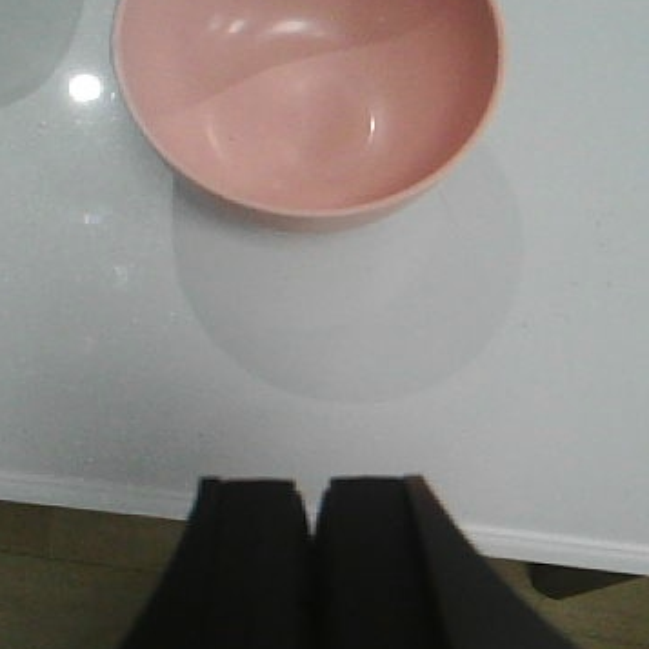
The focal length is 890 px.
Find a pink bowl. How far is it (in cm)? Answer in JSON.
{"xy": [308, 44], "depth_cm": 35.6}
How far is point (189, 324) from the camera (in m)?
0.331
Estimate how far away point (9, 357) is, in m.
0.323
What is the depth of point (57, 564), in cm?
102.7
